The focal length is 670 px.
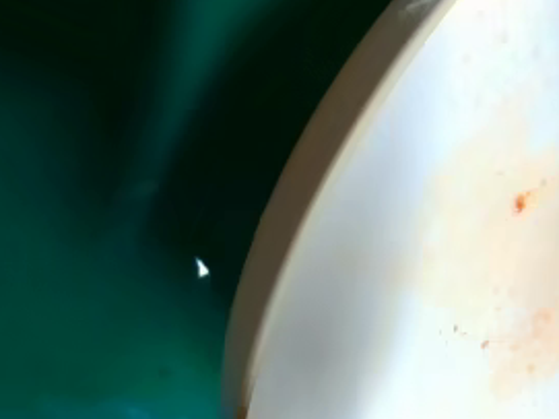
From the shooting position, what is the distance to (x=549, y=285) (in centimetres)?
13.1

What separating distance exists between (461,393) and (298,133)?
0.06 m

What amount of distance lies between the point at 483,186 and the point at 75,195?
7.8cm

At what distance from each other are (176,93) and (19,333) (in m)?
0.07

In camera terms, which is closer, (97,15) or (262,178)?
(97,15)

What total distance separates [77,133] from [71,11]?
0.02 m

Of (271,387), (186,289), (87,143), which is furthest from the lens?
(186,289)

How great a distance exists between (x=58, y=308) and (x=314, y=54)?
79 mm

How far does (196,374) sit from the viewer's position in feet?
0.55

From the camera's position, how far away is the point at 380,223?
106mm

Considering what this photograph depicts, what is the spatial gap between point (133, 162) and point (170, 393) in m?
0.07

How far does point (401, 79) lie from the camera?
0.332 ft

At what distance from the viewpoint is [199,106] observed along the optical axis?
0.428 feet

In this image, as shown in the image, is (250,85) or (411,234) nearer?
(411,234)

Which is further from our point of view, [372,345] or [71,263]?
[71,263]

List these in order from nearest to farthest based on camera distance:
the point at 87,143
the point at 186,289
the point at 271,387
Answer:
the point at 271,387 → the point at 87,143 → the point at 186,289

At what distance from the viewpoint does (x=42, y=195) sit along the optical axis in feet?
0.43

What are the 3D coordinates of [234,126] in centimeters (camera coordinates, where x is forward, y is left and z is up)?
(13.5, 0.9, 1.7)

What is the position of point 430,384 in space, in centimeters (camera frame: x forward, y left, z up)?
(12.2, -2.7, -3.1)

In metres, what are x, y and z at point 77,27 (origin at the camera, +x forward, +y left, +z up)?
(0.117, 0.036, 0.032)

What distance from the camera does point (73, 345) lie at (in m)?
0.15

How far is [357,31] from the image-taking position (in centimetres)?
13.0

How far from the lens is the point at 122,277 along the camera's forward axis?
0.484 feet
